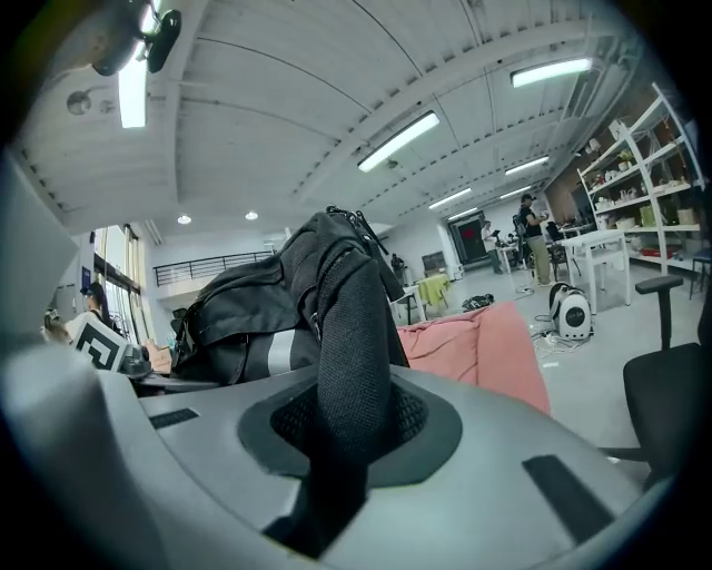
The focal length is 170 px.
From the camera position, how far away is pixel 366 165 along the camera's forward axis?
79.85 inches

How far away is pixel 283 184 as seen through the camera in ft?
7.831

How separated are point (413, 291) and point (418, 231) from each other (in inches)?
154.37

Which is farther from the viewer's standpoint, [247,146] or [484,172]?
[484,172]

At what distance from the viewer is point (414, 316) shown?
3167mm

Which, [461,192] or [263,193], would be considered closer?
[263,193]

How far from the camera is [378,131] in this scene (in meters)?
1.797

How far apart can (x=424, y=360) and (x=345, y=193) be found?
3509 mm

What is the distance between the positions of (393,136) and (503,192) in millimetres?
5330

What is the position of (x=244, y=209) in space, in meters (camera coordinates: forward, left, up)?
(2.339, 1.841, 1.192)

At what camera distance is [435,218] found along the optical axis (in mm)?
4996

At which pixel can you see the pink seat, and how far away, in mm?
[478, 346], 392 mm

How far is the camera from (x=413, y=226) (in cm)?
537.4

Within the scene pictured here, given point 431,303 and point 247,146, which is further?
point 431,303

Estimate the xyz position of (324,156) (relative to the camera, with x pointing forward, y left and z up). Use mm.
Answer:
(2074, 462, 1818)

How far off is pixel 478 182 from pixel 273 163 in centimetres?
520.1

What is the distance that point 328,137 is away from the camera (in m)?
1.739

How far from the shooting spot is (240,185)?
6.618 feet
